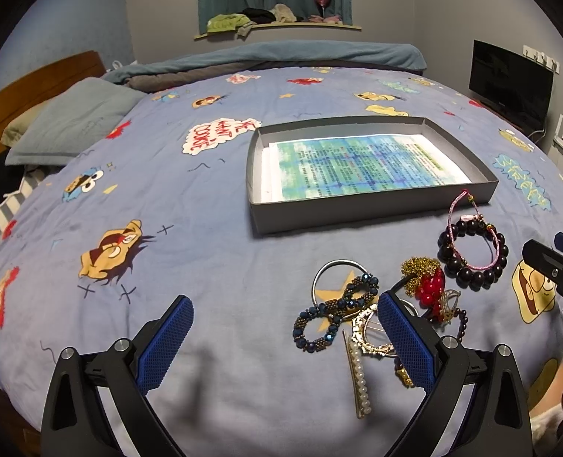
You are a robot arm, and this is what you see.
If I'm looking through this camera, how far away is pixel (455, 281)?
~14.9 cm
Depth estimate for pixel (357, 154), please.
~29.4 cm
Tell me the distance between the camera and pixel (321, 68).
~90.5 cm
how far away is pixel (306, 369) from the camera in this shot
~13.0 cm
Tell me which of pixel (255, 334) and the bedspread at (219, 246) sits nearer to the lens.
pixel (255, 334)
what is distance of the grey tray at (359, 209) to the camera
~19.3 cm
Estimate how far from the lens pixel (431, 128) is.
~29.2 cm
